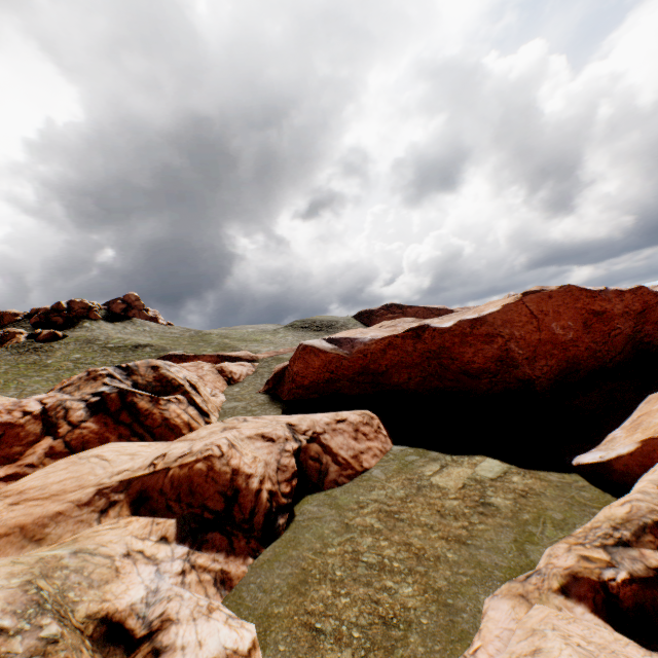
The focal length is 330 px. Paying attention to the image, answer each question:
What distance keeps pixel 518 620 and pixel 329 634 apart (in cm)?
531

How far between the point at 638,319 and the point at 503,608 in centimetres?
3227

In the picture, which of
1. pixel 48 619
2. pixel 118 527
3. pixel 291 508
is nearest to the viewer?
pixel 48 619

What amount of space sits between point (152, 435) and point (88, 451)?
13.1 feet

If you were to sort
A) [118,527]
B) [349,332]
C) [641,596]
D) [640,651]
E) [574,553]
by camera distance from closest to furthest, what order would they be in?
[640,651] < [641,596] < [574,553] < [118,527] < [349,332]

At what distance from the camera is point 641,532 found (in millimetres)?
9320

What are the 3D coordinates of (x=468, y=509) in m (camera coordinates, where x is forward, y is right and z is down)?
(15.09, 6.39, 8.27)

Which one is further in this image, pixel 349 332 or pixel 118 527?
pixel 349 332

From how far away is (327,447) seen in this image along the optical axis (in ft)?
61.9

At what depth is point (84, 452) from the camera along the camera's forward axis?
59.0ft

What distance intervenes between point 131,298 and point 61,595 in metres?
79.8

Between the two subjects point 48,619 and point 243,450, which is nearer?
point 48,619

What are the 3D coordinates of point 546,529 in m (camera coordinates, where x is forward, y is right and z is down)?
(13.54, 8.95, 8.27)

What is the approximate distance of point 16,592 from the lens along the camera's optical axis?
22.1 ft

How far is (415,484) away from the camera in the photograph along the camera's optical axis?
17219 millimetres

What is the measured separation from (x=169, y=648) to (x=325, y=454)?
10.9 m

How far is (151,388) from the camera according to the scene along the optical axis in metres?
25.1

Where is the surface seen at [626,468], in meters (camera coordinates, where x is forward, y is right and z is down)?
(15.35, 13.89, 6.50)

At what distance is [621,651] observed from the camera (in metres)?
7.39

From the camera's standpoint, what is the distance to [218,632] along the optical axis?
9234 mm

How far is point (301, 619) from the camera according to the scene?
10.1 metres

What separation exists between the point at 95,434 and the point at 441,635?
20.2 meters

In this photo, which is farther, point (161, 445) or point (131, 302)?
point (131, 302)
